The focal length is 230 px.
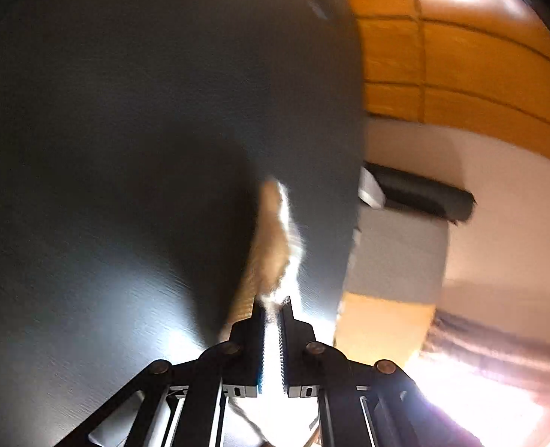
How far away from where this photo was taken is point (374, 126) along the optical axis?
1.131 m

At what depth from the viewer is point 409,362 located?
82.4cm

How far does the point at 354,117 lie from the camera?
0.349m

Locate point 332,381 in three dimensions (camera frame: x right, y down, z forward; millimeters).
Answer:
(18, 49, 58)

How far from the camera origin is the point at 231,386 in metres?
0.063

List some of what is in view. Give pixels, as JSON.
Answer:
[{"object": "dark tabletop", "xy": [120, 164]}]

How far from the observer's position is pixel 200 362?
0.216 ft

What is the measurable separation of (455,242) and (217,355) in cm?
126.6

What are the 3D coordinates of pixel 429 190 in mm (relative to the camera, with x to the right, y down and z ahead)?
(676, -154, 843)

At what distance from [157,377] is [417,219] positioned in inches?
39.60

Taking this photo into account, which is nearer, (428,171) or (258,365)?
(258,365)

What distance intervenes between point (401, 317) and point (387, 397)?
3.292 feet

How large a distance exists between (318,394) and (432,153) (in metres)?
1.297

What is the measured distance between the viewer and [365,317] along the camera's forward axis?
884mm

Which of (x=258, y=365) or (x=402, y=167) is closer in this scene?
(x=258, y=365)

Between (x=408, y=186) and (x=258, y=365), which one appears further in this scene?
(x=408, y=186)

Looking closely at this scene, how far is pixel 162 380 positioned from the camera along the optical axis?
0.056m

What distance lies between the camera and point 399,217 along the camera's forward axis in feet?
2.803
